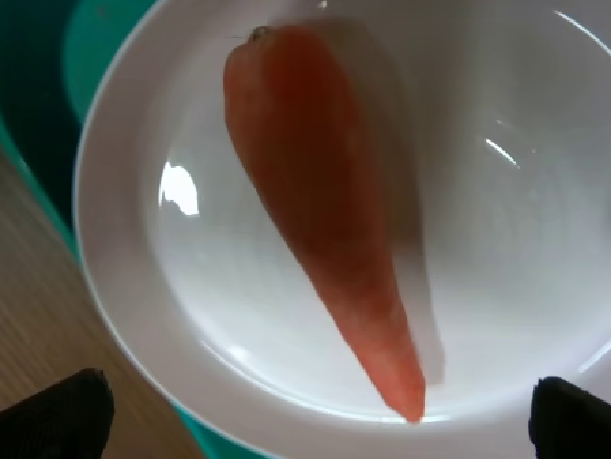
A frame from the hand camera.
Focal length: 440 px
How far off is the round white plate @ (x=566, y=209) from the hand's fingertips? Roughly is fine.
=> approx. 9 centimetres
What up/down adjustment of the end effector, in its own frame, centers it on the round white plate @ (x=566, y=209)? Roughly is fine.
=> up by 2 centimetres
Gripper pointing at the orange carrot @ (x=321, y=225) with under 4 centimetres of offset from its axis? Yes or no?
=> yes
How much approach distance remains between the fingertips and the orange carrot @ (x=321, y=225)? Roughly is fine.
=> approx. 3 centimetres
